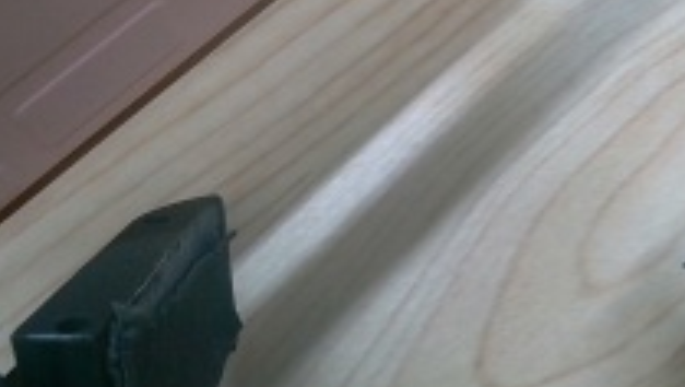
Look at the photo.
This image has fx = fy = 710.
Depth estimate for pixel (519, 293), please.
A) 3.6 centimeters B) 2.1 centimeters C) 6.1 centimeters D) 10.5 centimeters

D

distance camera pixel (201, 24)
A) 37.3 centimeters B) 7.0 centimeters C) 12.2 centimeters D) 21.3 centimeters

C

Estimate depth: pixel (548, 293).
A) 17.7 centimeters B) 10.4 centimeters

B

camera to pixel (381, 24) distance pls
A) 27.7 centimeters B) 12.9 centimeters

B

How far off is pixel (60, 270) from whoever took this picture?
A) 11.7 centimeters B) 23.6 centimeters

A

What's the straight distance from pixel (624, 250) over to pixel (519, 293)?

1.8 centimeters

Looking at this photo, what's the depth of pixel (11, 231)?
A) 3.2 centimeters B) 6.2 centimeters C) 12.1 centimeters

C

